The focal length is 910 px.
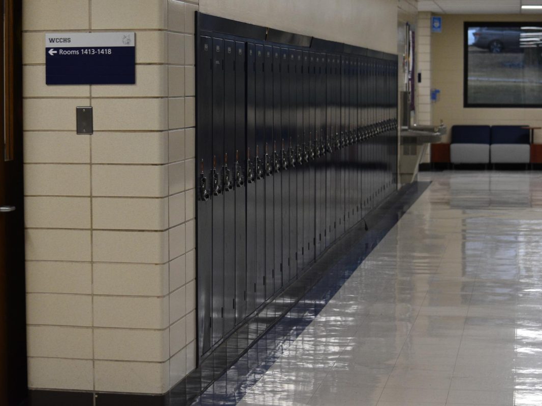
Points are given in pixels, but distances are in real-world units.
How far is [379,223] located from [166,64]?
682 centimetres

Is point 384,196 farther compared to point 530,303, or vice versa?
point 384,196

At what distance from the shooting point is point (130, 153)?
392 cm

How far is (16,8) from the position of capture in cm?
396

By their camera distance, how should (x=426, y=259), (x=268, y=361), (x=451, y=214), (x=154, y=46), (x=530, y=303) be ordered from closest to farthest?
(x=154, y=46) → (x=268, y=361) → (x=530, y=303) → (x=426, y=259) → (x=451, y=214)

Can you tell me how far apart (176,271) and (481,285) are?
3638mm

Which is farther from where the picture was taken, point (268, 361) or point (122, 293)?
point (268, 361)

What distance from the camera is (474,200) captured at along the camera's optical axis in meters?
13.0

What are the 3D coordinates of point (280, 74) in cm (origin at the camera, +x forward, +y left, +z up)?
(602, -6, 85)

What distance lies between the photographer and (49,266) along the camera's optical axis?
13.3ft

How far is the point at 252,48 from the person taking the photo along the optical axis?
5394mm

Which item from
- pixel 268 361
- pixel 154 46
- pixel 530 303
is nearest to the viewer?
pixel 154 46

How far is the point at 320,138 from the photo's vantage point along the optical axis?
24.3 feet

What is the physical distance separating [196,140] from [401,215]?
711 cm

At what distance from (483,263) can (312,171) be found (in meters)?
1.96

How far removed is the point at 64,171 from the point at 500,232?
685 cm

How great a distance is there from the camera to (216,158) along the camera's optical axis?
4.74m

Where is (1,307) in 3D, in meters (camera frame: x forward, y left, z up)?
(4.00, 1.19, -0.46)

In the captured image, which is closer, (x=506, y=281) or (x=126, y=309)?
(x=126, y=309)

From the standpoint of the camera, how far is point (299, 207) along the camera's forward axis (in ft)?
22.2

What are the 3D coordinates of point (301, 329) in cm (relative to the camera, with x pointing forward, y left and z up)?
(567, -19, -79)

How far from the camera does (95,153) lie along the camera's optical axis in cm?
397

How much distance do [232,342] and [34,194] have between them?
1.55m
